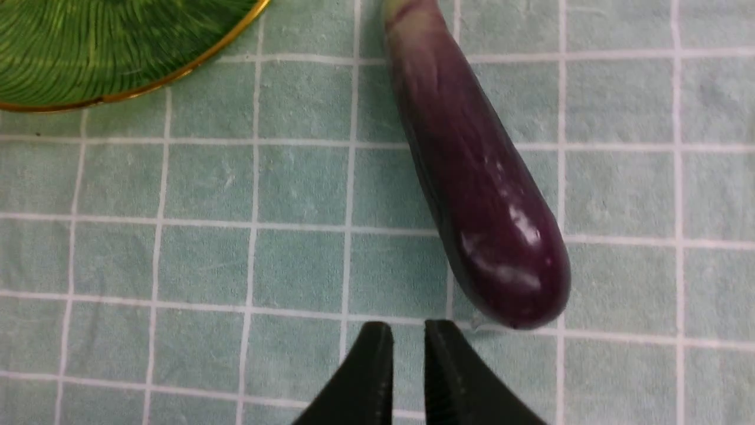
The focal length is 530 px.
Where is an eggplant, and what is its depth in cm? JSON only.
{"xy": [504, 247], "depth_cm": 19.7}
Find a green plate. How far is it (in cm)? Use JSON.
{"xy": [92, 52], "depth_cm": 27.7}
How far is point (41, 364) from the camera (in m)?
0.27
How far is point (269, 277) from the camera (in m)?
0.26
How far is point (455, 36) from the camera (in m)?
0.25
